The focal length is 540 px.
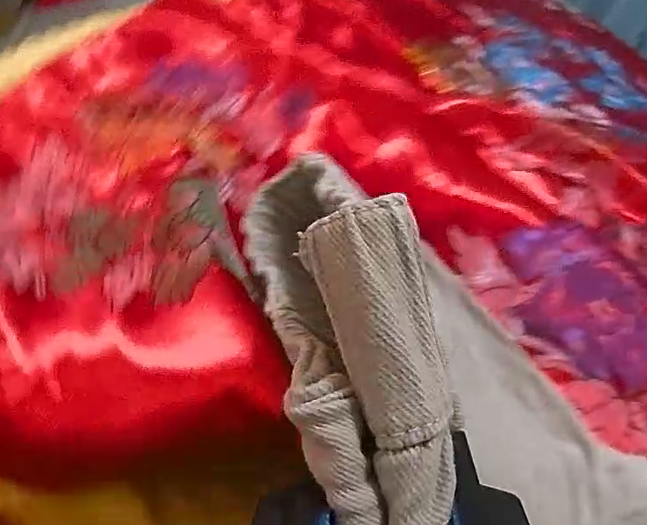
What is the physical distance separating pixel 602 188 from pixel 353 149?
26.8 cm

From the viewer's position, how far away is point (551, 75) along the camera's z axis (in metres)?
0.703

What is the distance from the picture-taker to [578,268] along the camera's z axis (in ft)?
1.236

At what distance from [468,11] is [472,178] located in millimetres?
514

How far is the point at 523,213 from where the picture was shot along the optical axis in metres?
0.384

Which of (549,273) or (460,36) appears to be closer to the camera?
(549,273)

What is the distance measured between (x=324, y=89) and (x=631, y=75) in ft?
3.228

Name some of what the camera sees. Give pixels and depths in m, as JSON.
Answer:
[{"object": "pants", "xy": [367, 342], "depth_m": 0.094}]

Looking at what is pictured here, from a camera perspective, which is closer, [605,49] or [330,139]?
[330,139]

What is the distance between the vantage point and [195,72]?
326mm

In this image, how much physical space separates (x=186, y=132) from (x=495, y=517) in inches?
10.11

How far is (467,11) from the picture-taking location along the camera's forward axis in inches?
29.87

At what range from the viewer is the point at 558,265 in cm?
37.0

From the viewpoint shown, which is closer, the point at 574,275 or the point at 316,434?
the point at 316,434

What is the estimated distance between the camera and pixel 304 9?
49.0cm

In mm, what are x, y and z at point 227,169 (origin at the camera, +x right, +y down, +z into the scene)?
(-50, -48, 271)

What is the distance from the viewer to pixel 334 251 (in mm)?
96

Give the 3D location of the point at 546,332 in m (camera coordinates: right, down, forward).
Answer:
(0.142, 0.043, 0.319)
